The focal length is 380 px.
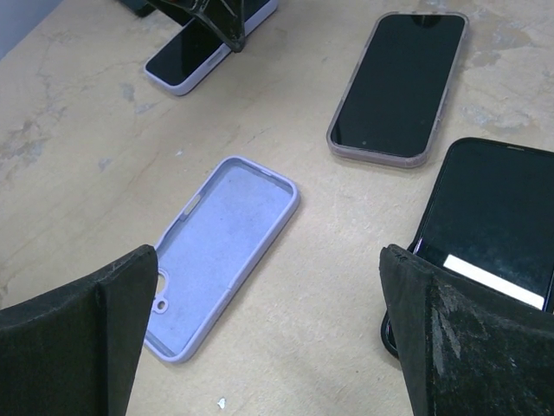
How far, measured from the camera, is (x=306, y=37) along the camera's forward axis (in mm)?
363

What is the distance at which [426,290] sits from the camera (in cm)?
10.5

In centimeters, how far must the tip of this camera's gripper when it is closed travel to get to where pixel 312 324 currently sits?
10.5

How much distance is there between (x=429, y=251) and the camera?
22.4cm

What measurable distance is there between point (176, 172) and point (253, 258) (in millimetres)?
123

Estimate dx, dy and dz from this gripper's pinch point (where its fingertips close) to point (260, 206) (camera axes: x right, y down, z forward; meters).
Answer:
(-0.009, -0.019, 0.134)

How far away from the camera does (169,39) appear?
1.422 ft

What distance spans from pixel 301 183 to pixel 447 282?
19.2 centimetres

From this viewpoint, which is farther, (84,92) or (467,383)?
(84,92)

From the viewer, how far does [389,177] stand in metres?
0.267

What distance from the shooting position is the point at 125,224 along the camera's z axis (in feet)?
1.052

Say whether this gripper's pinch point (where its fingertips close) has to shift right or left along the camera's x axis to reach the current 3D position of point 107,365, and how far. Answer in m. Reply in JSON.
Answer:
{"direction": "left", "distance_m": 0.043}

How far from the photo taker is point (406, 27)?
317 millimetres

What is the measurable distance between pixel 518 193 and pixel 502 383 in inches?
7.41

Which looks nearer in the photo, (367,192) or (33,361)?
(33,361)

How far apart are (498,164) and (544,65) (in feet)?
0.329

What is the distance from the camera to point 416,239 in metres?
0.232

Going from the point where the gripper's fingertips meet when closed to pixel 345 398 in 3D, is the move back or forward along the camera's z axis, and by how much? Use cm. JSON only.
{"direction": "forward", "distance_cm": 6.1}

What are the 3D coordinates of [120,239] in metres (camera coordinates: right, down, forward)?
(-0.132, 0.027, 0.314)

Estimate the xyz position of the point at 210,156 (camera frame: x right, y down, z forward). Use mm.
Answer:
(-58, -45, 327)

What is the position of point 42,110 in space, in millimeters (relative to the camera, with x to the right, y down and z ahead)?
(-280, -116, 445)

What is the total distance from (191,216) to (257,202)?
0.182 ft

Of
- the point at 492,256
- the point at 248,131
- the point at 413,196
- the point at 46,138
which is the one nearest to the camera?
the point at 492,256

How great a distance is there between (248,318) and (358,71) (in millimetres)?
212

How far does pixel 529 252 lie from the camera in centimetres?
20.7

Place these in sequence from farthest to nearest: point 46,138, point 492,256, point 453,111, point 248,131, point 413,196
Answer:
point 46,138, point 248,131, point 453,111, point 413,196, point 492,256
